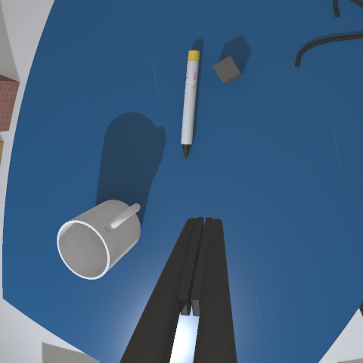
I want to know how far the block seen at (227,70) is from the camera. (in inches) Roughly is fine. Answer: 14 in
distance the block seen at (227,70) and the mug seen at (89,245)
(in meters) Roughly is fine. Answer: 0.31 m
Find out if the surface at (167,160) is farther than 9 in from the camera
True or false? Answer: True
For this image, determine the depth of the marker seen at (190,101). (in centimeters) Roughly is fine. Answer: 38 cm
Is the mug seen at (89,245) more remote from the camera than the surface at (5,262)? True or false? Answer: False
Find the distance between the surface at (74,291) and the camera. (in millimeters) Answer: 515 mm
